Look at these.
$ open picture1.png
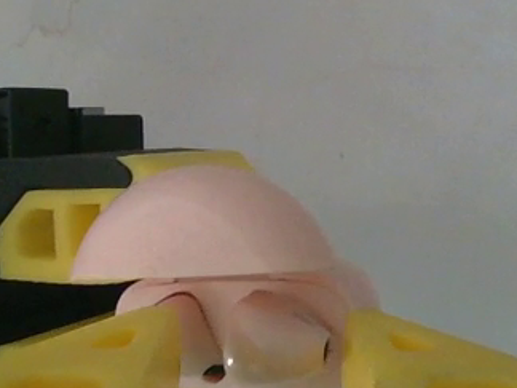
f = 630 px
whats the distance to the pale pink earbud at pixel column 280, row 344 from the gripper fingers 0.005m.
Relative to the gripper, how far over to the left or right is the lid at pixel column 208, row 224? Left: 0.008m.
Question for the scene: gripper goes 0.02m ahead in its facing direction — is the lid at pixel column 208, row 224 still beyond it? No.
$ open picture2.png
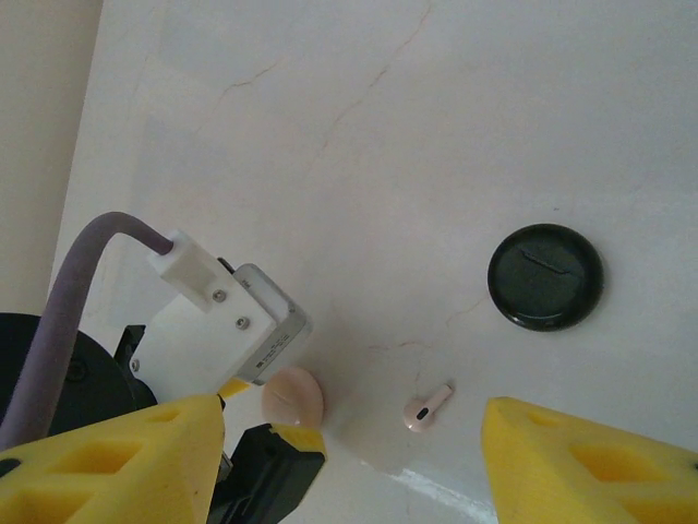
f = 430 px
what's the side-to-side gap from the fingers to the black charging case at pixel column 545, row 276 Right: 0.085m.
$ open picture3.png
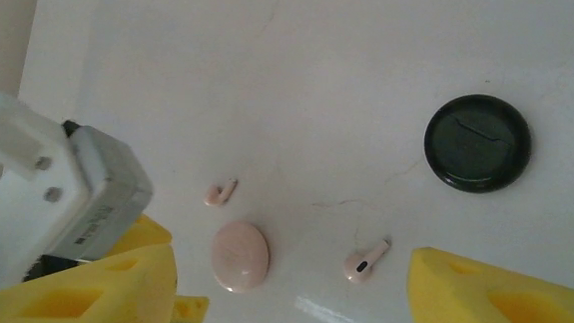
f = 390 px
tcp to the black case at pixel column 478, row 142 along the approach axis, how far 0.096m.
